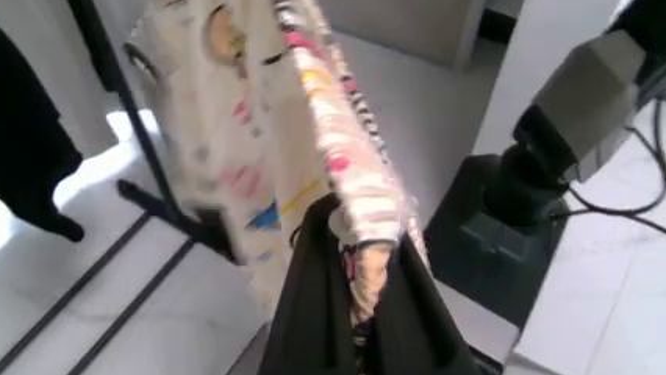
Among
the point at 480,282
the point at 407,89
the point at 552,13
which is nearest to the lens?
the point at 480,282

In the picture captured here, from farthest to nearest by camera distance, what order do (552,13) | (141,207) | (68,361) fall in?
1. (141,207)
2. (68,361)
3. (552,13)

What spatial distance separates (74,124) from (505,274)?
106.3cm

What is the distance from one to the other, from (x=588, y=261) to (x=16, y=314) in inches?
49.79

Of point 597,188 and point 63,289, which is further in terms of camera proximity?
point 597,188

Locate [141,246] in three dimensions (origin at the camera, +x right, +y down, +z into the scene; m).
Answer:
(-0.447, 0.137, 1.148)

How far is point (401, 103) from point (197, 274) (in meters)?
0.763

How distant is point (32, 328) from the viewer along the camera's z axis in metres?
1.000

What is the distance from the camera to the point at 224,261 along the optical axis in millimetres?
1146

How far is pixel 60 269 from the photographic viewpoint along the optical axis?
1093 millimetres

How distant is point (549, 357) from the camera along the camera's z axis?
3.401ft

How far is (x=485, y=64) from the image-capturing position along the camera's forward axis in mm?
1624

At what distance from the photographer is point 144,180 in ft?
4.092

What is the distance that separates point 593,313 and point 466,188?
2.081 ft

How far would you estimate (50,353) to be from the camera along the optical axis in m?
0.976

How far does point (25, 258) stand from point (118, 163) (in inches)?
12.52

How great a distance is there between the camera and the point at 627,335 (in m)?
1.075

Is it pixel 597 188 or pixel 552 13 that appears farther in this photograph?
pixel 597 188

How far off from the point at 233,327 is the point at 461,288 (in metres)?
0.614

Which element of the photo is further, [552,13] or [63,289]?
[63,289]

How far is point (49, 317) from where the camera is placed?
1.020m

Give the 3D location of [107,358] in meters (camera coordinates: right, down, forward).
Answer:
(-0.460, 0.348, 0.980)

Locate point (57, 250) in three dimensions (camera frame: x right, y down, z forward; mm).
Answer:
(-636, 145, 1118)
